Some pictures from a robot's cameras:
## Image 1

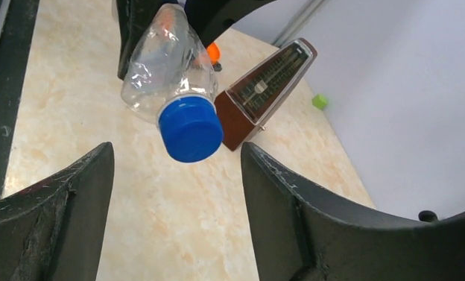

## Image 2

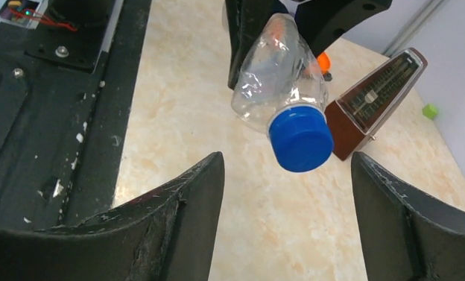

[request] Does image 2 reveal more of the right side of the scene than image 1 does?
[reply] No.
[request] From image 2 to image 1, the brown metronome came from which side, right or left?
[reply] Right.
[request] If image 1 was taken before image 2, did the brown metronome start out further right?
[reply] No.
